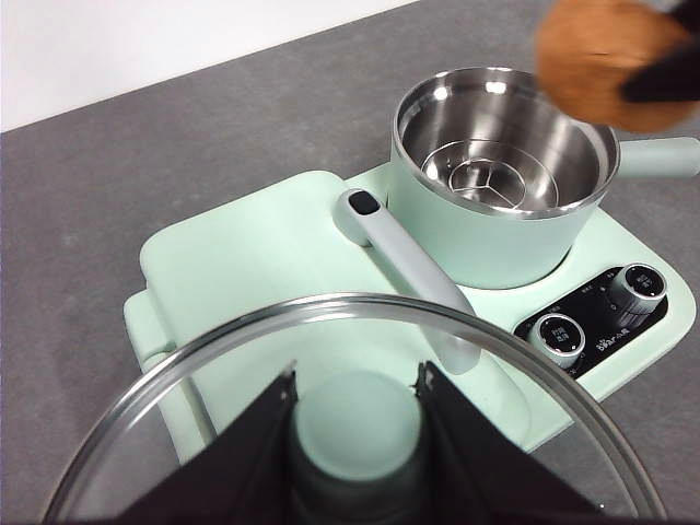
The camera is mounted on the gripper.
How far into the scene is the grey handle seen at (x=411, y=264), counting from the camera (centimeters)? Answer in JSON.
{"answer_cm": 30.4}
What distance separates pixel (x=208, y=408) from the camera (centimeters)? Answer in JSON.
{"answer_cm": 27.8}
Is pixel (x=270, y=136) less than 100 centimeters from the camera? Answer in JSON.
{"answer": true}
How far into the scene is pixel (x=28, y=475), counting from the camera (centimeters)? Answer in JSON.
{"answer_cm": 34.4}
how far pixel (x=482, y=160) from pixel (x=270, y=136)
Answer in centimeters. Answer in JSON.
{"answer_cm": 25.7}
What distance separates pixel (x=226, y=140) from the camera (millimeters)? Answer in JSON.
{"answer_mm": 561}
